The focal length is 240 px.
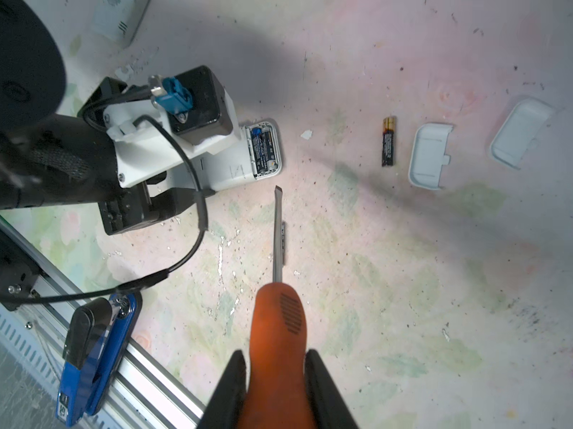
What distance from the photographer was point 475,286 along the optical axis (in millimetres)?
235

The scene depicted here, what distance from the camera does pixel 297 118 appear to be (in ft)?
0.87

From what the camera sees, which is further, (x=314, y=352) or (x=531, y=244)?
(x=531, y=244)

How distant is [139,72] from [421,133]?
1.070 feet

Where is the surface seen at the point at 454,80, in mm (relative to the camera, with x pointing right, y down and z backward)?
(157, -118, -245)

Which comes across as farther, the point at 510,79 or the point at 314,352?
the point at 510,79

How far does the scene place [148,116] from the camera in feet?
0.47

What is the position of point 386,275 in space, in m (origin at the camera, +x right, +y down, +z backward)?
(0.099, 0.058, -0.246)

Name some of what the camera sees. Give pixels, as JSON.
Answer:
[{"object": "flathead screwdriver", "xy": [278, 297]}]

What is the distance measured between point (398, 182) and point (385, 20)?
15.2cm

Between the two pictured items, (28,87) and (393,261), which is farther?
(393,261)

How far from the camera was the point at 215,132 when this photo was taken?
148 mm

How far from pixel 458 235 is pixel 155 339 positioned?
347mm

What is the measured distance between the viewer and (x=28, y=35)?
86 mm

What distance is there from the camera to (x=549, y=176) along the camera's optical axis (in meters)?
0.23

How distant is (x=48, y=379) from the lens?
11.69 inches

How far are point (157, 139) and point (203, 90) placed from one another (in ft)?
0.15

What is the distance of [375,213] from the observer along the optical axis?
9.83 inches
